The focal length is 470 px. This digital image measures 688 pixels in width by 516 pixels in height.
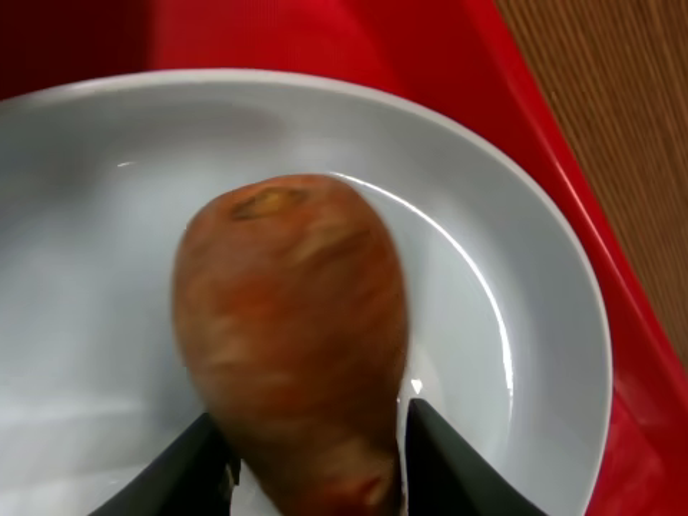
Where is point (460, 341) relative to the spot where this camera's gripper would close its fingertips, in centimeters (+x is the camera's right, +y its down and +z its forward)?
(3.4, -1.3, 2.3)

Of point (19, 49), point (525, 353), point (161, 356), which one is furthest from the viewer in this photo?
point (525, 353)

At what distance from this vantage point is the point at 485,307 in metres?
0.12

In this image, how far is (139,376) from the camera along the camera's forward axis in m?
0.09

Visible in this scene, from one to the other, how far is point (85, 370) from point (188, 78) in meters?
0.06

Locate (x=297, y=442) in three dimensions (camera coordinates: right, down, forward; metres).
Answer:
(-0.008, 0.031, 0.079)

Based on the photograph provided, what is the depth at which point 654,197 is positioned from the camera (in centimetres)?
14.1

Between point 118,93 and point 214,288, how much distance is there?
0.03 m

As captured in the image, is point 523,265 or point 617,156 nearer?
point 523,265

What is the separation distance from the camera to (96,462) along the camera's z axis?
91 mm

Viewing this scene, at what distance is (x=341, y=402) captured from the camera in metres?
0.08

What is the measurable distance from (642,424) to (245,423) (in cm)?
15.7

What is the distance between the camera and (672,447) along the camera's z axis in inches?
6.79

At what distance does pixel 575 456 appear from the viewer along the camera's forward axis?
0.12 m

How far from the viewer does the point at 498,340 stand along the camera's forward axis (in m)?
0.12

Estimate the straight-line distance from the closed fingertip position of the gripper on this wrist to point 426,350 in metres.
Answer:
0.03

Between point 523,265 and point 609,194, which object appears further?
point 609,194

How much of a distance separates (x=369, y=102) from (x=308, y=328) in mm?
38

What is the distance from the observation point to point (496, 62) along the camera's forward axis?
0.280 feet

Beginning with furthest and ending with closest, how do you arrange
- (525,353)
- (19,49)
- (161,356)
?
(525,353) → (161,356) → (19,49)

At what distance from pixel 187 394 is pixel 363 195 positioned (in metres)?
0.06

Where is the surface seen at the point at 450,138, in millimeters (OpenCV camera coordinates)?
(19, -21, 83)

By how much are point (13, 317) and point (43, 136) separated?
0.105ft

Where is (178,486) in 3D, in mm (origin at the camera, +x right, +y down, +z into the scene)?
(-22, 30, 60)

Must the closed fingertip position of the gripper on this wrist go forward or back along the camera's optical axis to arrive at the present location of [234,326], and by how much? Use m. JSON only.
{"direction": "back", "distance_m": 0.021}

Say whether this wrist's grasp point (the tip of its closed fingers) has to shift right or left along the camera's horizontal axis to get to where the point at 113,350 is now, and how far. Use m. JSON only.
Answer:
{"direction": "left", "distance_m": 0.039}

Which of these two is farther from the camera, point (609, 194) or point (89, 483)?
point (609, 194)
